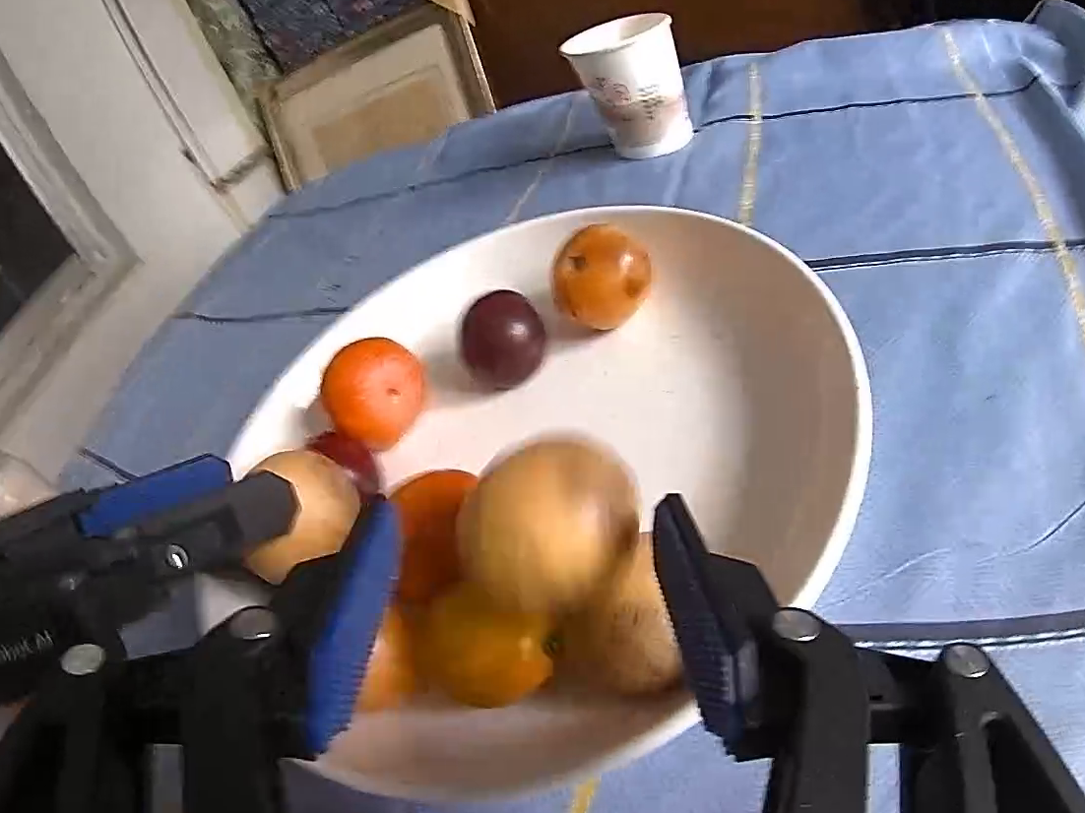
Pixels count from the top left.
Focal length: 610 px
The brown round fruit at (500,330) has a width of 35 millimeters.
The camera is separated from the white bowl by 208 millimeters.
The z-distance from the camera to the paper cup is 331 millimeters.
Looking through the camera, the brown round fruit at (500,330) is about 239 millimeters away.
